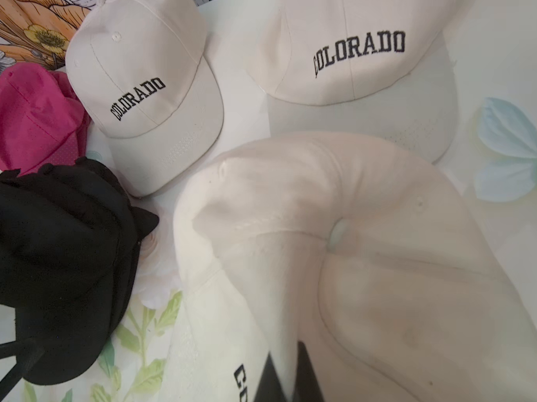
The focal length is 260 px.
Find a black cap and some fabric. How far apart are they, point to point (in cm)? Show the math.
Black cap: at (38, 237), depth ≈ 24.1 cm
Fabric: at (140, 74), depth ≈ 29.6 cm
Gap across the image ≈ 17.6 cm
Depth gap = 29.6 − 24.1 = 5.5 cm
Distance = √(gap across the image² + depth gap²) = √(17.6² + 5.5²) = 18.4 cm
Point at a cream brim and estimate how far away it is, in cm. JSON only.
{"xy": [153, 155], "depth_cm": 34.1}
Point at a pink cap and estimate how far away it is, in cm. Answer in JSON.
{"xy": [33, 115], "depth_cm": 37.0}
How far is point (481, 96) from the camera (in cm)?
22.7
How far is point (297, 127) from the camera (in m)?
0.276
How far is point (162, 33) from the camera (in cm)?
28.8
